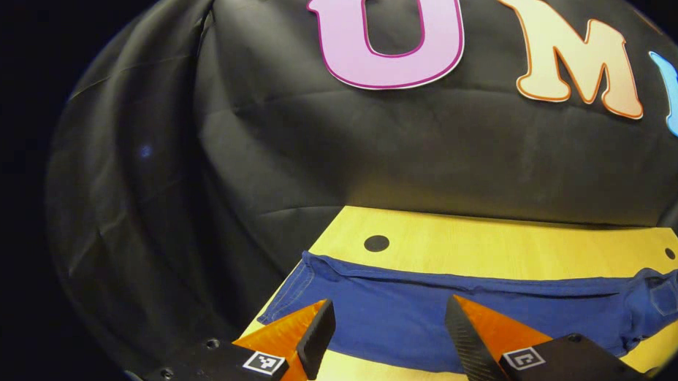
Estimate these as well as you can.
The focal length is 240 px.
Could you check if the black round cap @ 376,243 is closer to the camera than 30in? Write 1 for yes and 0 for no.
1
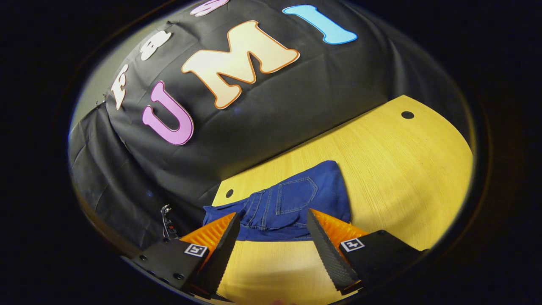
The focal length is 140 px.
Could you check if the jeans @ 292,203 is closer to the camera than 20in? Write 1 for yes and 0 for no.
1
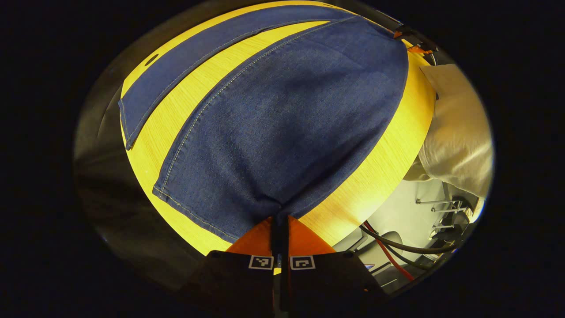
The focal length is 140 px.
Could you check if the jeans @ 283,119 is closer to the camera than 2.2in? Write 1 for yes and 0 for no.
0
